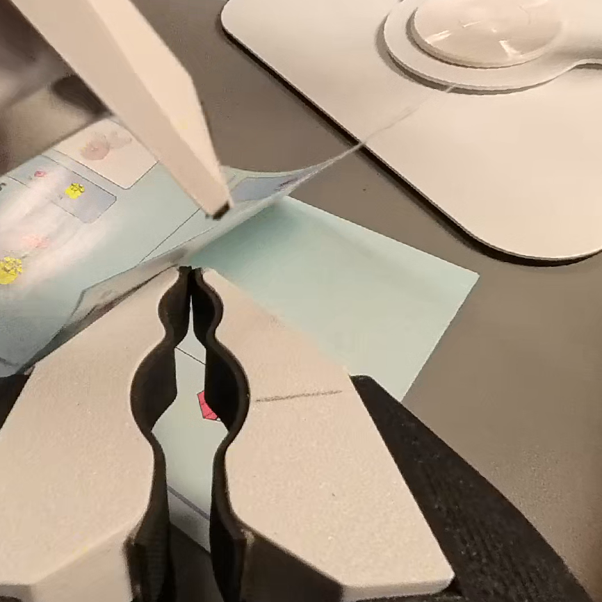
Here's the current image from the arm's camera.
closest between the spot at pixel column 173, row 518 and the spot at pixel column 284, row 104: spot at pixel column 173, row 518
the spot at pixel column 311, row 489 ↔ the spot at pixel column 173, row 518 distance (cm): 9.3
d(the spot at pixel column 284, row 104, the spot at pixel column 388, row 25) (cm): 6.5
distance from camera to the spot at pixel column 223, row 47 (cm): 29.0
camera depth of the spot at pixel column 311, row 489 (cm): 7.6
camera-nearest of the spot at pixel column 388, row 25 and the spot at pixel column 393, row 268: spot at pixel column 393, row 268
